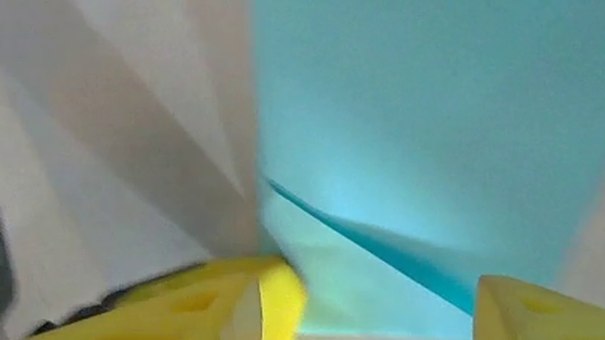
If the gripper moves 3.2 centimeters in the direction it points, is it still short of the folded paper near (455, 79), or not?
yep
The folded paper, relative to the gripper: left side or right side?
Right, as far as I can tell.
To point my fingers straight at the folded paper, up or down in my image?
Needs to go up.
